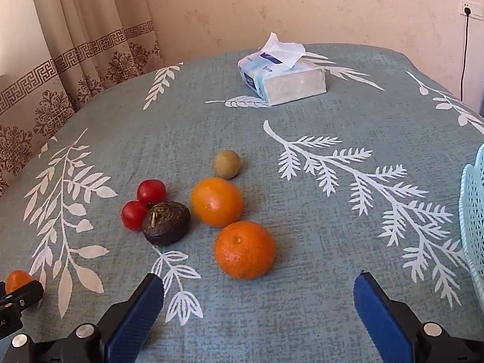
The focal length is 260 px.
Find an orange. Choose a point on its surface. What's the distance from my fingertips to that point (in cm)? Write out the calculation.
Where the fingertips would meet: pixel (258, 278), depth ≈ 12.9 cm
Orange: pixel (243, 249), depth ≈ 15.5 cm
Ahead = object depth - fingertip depth = 15.5 - 12.9 = 2.6 cm
Right of the fingertips ≈ -0.8 cm
Down from the fingertips ≈ -1.1 cm
Distance = sqrt(ahead^2 + right^2 + down^2) = sqrt(2.6^2 + (-0.8)^2 + (-1.1)^2) = 2.9 cm
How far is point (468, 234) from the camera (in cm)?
11.2
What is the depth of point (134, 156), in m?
0.306
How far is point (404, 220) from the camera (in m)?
0.180
